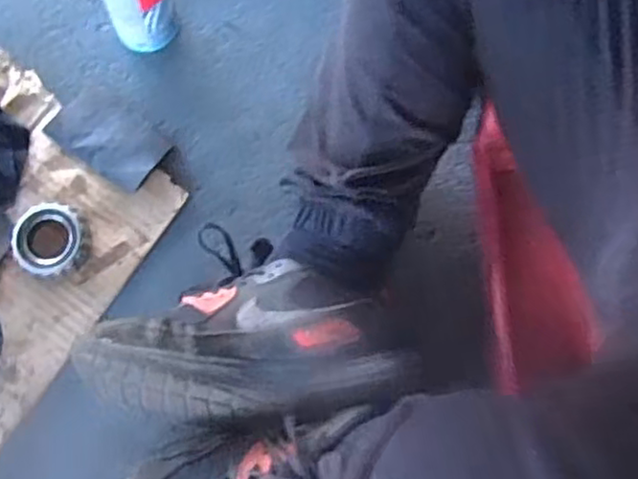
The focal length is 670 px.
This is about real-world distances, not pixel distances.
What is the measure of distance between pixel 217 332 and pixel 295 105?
0.247 metres

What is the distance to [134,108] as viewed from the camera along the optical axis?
637 mm

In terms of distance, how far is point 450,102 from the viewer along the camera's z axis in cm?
52.5

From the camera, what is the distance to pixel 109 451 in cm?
59.4

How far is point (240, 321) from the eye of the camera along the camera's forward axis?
1.733ft

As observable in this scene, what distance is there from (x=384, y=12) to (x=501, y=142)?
0.178m

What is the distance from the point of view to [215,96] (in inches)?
25.66

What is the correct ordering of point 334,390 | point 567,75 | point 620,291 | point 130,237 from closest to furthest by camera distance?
point 620,291
point 567,75
point 334,390
point 130,237

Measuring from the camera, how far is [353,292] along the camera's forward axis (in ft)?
1.780

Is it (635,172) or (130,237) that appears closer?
(635,172)

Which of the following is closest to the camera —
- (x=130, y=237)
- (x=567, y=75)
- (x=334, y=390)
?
(x=567, y=75)

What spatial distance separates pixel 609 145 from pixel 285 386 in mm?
283

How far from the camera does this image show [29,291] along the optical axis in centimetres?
59.6

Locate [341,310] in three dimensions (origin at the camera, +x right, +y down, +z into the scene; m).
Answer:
(0.015, 0.052, 0.531)

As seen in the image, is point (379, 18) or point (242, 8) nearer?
point (379, 18)

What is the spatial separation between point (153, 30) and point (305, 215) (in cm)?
23.5

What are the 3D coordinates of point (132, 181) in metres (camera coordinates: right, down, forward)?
(-0.179, -0.056, 0.618)

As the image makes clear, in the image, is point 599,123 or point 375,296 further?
point 375,296

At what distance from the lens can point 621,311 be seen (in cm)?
41.0

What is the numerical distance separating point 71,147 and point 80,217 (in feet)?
0.253

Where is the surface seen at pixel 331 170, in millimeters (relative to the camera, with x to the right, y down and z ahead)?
(9, -58, 538)

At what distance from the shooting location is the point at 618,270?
43.0 cm

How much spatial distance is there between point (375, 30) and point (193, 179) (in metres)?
0.241
